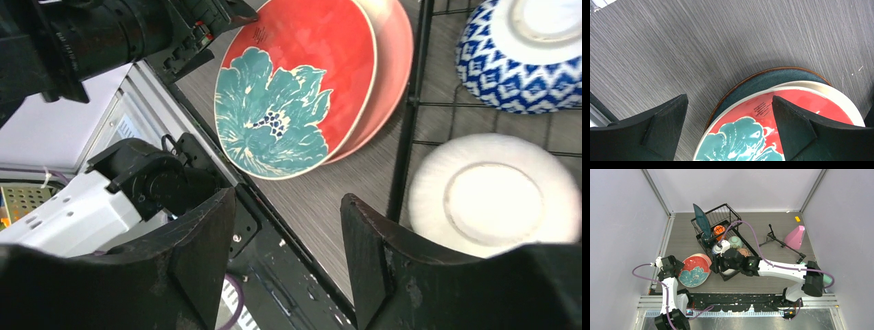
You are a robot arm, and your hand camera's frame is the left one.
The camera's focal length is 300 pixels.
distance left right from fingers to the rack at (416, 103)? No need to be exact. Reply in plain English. 4 in to the right to line up with the rack at (416, 103).
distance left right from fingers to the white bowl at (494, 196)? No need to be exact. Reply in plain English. 5 in to the right to line up with the white bowl at (494, 196).
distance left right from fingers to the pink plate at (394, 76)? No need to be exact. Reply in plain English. 4 in to the right to line up with the pink plate at (394, 76).
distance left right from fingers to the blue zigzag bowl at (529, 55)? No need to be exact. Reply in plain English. 7 in to the right to line up with the blue zigzag bowl at (529, 55).
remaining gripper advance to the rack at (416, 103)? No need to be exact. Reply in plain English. 5 in.
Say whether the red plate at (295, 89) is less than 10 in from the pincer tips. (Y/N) Y
